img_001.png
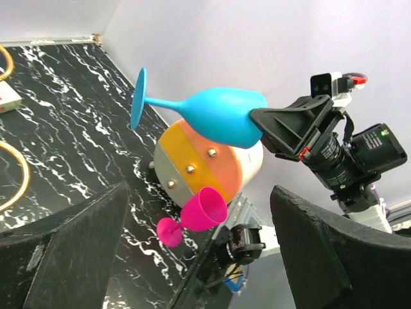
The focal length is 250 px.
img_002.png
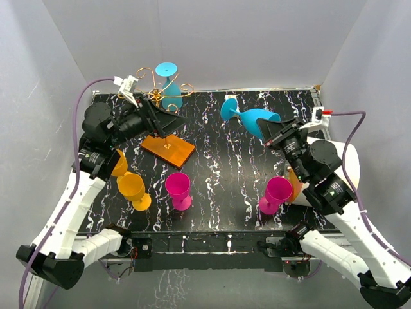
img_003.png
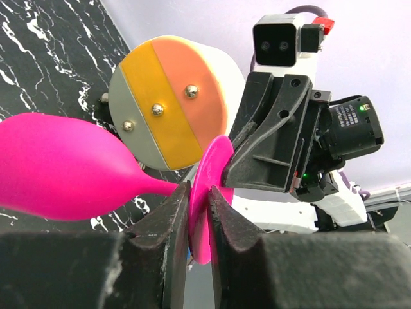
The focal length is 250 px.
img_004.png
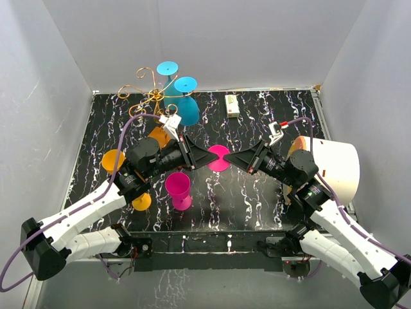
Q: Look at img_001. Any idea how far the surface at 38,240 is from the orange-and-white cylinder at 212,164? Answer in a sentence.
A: Taking depth into account, the surface at 38,240 and the orange-and-white cylinder at 212,164 are 50.5 cm apart.
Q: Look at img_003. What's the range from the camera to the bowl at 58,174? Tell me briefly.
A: The depth of the bowl at 58,174 is 16.0 cm.
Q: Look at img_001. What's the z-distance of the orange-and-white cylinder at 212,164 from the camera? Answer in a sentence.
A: The orange-and-white cylinder at 212,164 is at a depth of 57.0 cm.
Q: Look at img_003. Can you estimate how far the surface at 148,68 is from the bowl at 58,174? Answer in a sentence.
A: The Euclidean distance from the bowl at 58,174 to the surface at 148,68 measures 31.7 cm.
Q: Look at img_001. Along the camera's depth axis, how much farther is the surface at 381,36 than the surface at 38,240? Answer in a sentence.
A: Depth-wise, the surface at 381,36 exceeds the surface at 38,240 by 49.4 cm.
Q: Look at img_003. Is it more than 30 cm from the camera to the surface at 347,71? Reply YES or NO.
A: YES
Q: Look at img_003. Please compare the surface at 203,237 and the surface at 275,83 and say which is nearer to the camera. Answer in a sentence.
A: Looking at the surface at 203,237 and the surface at 275,83, the camera sits closer to the surface at 203,237.
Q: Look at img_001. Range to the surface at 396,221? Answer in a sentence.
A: Measured from the camera, the surface at 396,221 is 68.5 cm away.
